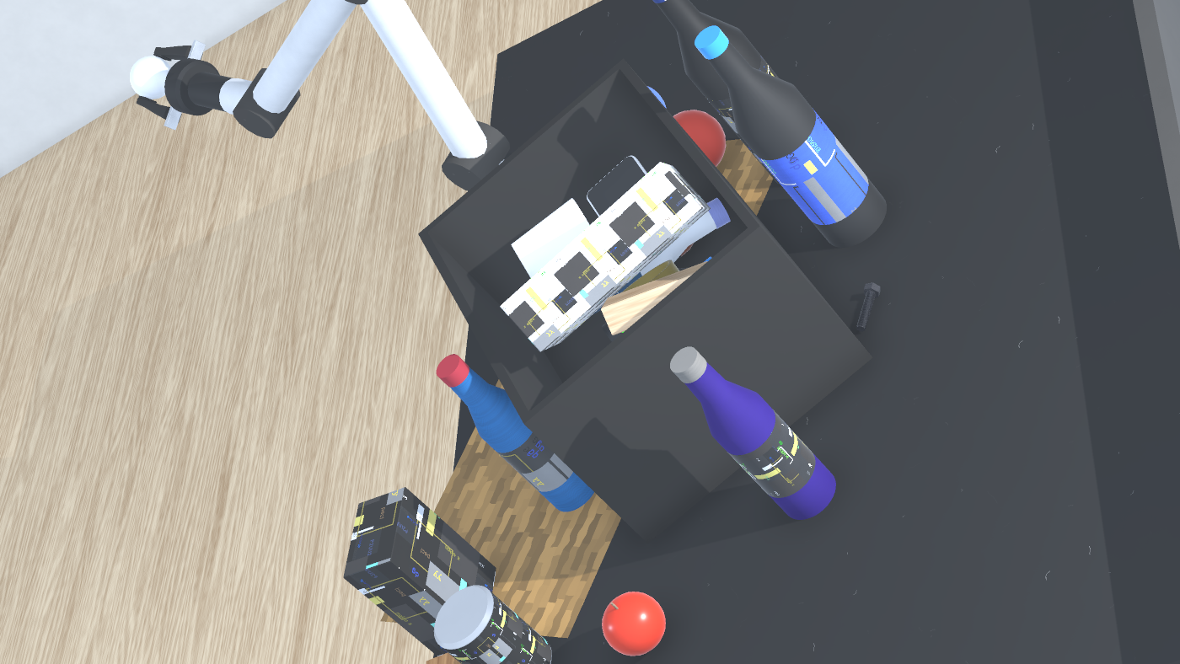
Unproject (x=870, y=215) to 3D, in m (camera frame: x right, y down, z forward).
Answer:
(0.298, -0.124, 2.481)

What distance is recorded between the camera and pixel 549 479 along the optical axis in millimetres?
2469

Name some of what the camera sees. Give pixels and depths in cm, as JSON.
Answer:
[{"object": "cup", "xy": [549, 237], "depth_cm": 251.1}, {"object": "bolt", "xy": [867, 304], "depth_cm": 241.1}]

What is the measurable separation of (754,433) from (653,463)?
175mm

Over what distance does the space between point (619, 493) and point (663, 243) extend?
0.258 meters

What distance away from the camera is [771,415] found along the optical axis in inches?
87.50

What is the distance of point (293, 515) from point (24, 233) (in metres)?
1.785

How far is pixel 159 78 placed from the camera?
3.033 m

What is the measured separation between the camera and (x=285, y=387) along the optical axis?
4768 millimetres

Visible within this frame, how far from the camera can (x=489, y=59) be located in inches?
200.23

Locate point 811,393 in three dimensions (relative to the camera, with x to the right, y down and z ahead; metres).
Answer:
(0.225, 0.063, 2.372)

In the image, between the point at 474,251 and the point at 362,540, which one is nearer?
the point at 362,540

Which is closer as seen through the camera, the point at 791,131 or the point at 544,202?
the point at 791,131

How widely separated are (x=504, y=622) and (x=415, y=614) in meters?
0.143

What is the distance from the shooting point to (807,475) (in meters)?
2.258

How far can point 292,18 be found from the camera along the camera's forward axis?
577.0 centimetres

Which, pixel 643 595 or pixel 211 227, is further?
pixel 211 227

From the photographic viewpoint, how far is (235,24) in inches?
231.99
